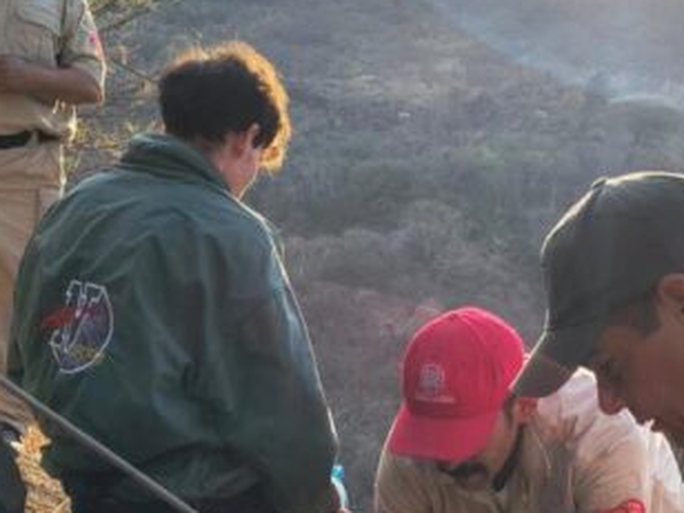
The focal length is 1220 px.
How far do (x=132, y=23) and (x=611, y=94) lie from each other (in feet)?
131

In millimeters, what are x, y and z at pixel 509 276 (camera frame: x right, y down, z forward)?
(3924, 468, 28416)

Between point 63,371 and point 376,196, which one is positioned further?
point 376,196

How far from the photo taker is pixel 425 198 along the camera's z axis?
33074 millimetres

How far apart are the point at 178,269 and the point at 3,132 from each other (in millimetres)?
1728

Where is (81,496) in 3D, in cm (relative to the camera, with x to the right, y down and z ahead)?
(-58, 53, 273)

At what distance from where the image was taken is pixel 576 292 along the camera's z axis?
6.02ft

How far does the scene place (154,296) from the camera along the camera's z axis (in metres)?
2.61

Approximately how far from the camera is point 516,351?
293cm

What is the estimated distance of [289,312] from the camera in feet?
8.84

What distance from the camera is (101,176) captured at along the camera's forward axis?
288 centimetres

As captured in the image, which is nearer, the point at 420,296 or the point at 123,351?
the point at 123,351

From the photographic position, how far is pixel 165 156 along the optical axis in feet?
9.42

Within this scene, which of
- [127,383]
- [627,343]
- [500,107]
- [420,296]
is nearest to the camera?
[627,343]

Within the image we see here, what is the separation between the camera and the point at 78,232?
2.76 metres

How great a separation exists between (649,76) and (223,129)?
50.3 meters

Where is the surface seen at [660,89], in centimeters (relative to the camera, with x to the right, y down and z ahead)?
(1281, -669, 4863)

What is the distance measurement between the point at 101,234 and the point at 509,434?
1.10m

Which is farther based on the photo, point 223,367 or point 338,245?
point 338,245

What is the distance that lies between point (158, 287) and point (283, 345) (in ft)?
0.96

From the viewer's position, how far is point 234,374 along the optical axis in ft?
8.66

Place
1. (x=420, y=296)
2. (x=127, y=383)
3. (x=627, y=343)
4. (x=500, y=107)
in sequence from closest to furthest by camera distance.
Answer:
(x=627, y=343) < (x=127, y=383) < (x=420, y=296) < (x=500, y=107)

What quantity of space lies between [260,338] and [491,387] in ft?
1.89
